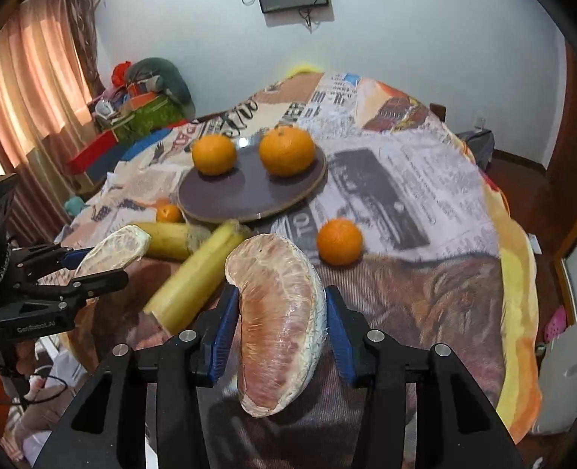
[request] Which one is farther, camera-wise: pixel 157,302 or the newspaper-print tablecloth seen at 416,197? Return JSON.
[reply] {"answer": "newspaper-print tablecloth seen at 416,197"}
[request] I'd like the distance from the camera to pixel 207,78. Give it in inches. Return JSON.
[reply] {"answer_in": 52.2}
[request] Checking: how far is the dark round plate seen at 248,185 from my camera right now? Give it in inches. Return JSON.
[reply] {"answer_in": 11.3}
